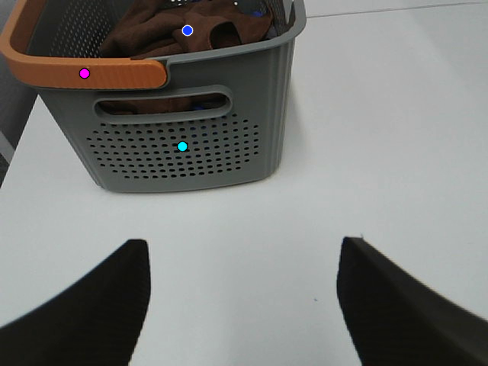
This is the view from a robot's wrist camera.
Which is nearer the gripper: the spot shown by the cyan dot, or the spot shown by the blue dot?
That's the spot shown by the cyan dot.

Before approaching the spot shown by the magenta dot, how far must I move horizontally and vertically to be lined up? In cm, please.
That's 12.2 centimeters to the left and 3.5 centimeters up.

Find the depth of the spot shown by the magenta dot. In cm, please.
It's roughly 29.9 centimeters from the lens.

